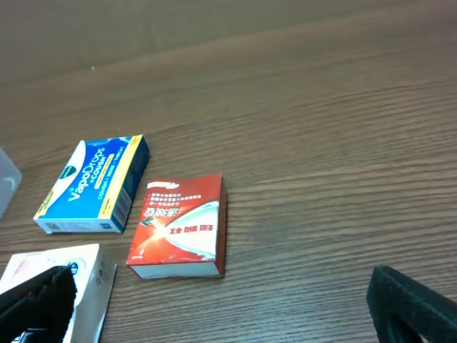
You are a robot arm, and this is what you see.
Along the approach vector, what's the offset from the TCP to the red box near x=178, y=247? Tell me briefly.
About 119 mm.

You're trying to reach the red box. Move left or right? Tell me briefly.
Should be left.

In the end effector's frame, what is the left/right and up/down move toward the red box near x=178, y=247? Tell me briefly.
You'd move 30 mm to the left and 81 mm down.

